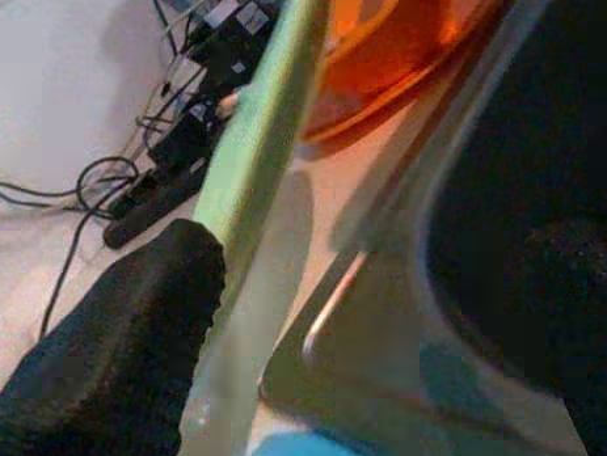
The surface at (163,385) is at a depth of 7.3 centimeters.
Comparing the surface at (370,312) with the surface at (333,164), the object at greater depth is the surface at (333,164).
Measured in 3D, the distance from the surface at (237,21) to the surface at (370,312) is 57.6 centimeters.
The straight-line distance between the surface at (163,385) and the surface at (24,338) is 77.5 centimeters.
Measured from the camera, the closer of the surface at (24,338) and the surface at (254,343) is the surface at (254,343).
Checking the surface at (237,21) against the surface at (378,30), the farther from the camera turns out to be the surface at (237,21).
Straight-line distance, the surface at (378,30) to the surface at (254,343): 19.8 centimeters.
